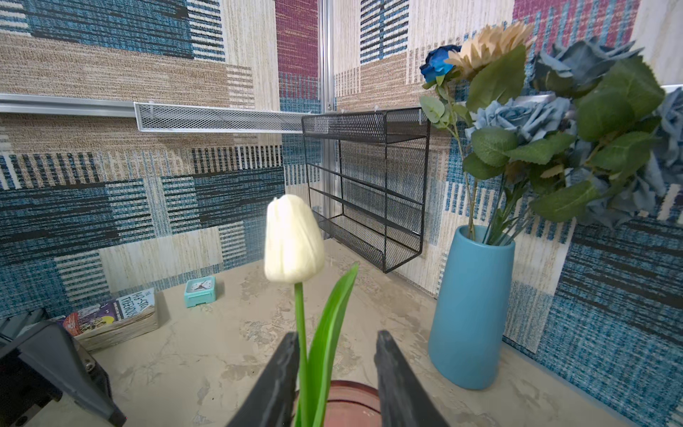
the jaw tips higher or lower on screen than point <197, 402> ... higher
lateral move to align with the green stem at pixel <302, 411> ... 0.016 m left
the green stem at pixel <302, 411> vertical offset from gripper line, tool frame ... 0.048 m down
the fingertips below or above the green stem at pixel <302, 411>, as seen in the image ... above
